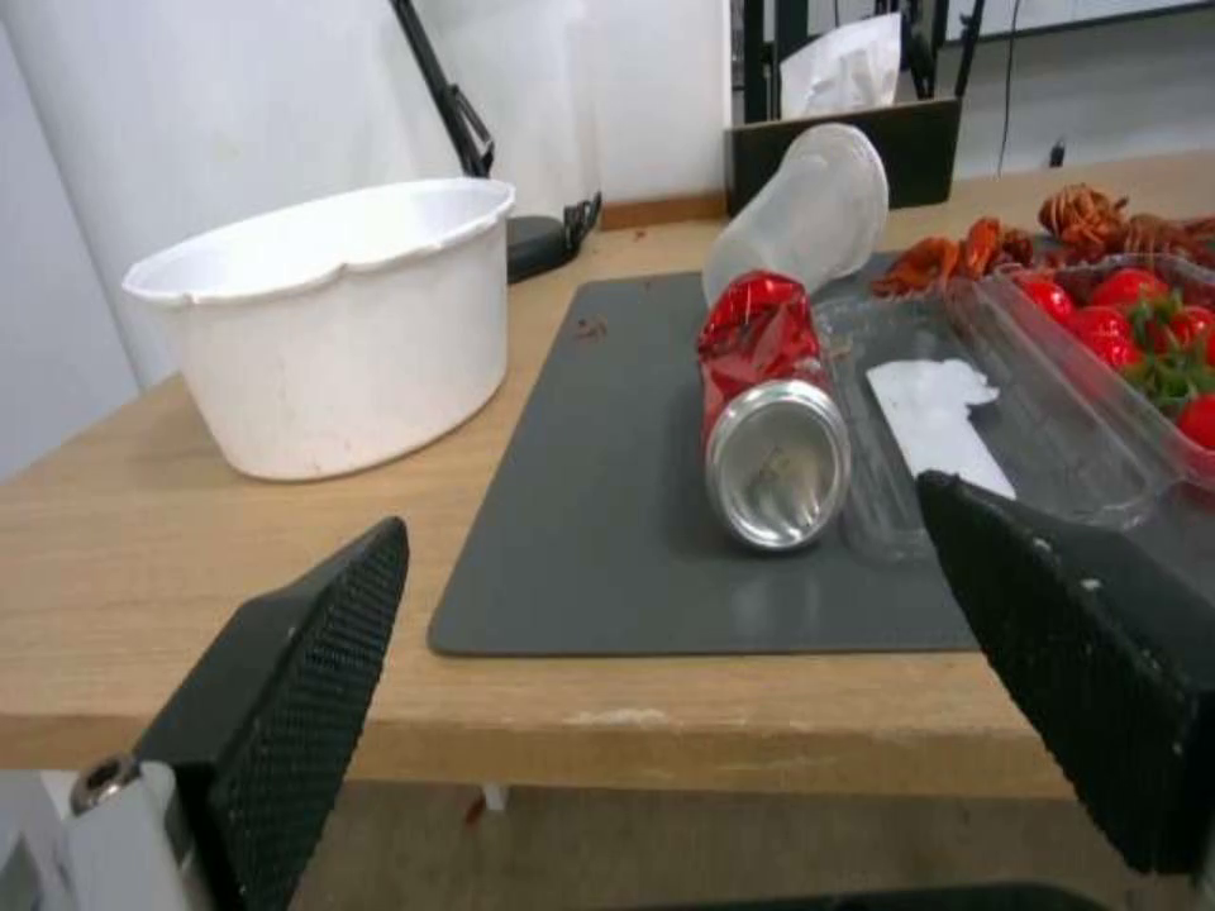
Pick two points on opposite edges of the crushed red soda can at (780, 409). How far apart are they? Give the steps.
Real size ≈ 5.0 cm
Edges: (704, 415), (836, 406)
Apparent size = √((836 − 704)² + (415 − 406)²) = 132 px
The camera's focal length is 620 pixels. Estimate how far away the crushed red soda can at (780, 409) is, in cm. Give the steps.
Distance from the camera = focal length × real size / apparent size = 620 × 5.0 / 132 = 23.5 cm
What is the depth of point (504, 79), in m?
0.760
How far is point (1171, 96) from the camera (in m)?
2.413
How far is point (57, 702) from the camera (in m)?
0.246
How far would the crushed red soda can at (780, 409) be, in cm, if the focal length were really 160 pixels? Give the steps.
Distance from the camera = focal length × real size / apparent size = 160 × 5.0 / 132 = 6.1 cm
